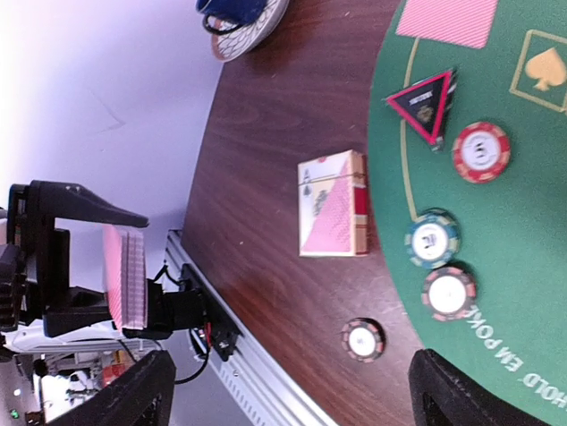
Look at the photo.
Between the spot at pixel (151, 191) and the spot at pixel (441, 30), the nearer to the camera turns out to be the spot at pixel (441, 30).
The vector from the spot at pixel (438, 346) to the spot at pixel (441, 30) has a length of 256 mm.
The estimated depth of the spot at pixel (499, 147) from the camera is 161 mm.
The z-distance from the camera to the spot at pixel (438, 346) is 195 mm.
Looking through the camera, the spot at pixel (348, 255) is about 249 mm away.
